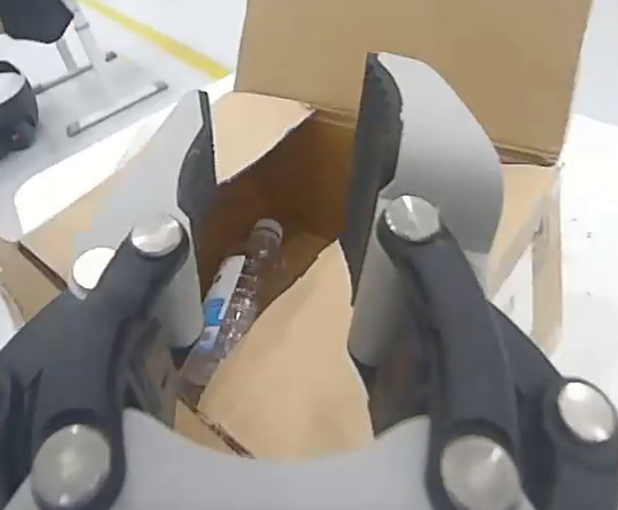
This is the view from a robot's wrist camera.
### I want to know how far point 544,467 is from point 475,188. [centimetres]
Straight line: 4.2 centimetres.

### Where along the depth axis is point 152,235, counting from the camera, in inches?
It's about 3.3 inches away.

